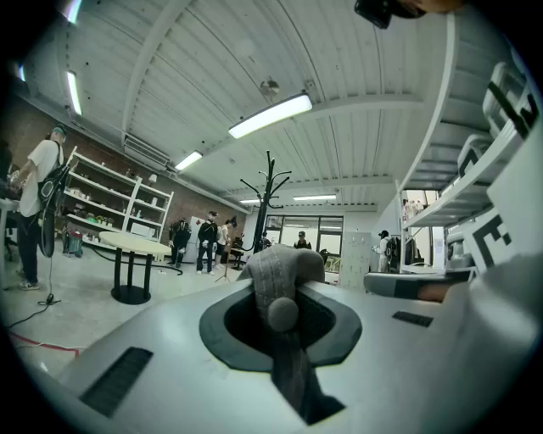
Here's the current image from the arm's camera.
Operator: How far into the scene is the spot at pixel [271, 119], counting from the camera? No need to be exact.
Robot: The spot at pixel [271, 119] sits 106 cm from the camera.
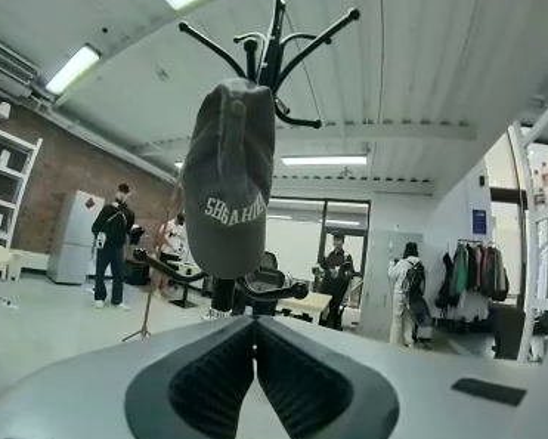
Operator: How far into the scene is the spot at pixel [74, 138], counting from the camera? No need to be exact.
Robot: The spot at pixel [74, 138] sits 218 cm from the camera.
